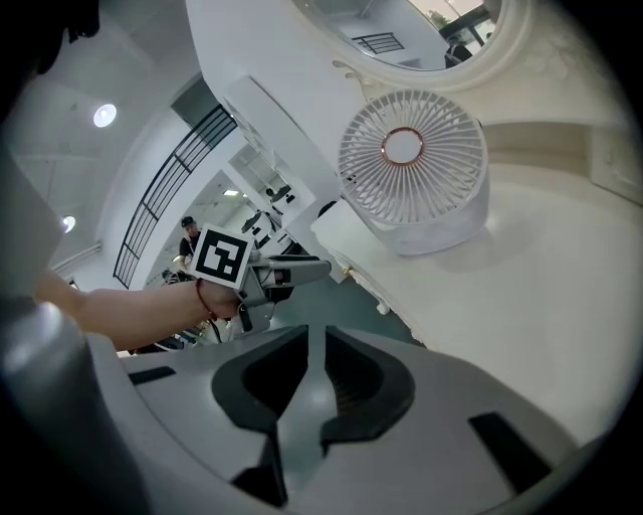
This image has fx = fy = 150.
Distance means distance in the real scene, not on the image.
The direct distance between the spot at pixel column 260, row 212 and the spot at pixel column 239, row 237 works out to 2762 millimeters.
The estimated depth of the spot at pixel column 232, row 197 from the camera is 3599 millimeters.
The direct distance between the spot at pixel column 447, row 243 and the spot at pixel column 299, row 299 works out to 1808 millimeters.
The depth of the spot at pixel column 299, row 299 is 1823 millimeters.
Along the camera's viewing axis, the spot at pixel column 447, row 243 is 147 millimeters out.
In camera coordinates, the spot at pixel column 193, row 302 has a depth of 160 millimeters.
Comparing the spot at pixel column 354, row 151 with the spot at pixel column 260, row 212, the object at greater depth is the spot at pixel column 260, row 212.
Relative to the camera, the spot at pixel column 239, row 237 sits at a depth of 167 millimeters.
